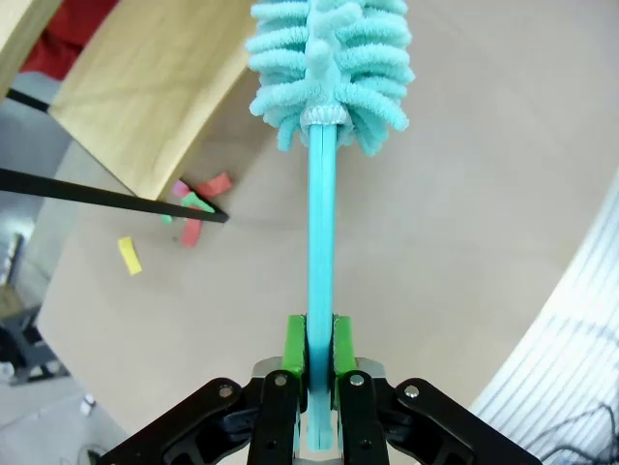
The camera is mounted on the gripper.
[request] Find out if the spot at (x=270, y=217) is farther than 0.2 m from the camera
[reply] yep
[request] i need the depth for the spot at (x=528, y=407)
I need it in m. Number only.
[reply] 0.490
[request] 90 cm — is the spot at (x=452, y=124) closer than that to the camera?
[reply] yep
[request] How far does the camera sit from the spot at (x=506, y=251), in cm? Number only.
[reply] 37.4
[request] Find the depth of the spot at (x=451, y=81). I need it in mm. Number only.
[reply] 384
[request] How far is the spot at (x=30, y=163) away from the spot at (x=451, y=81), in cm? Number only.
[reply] 217.5
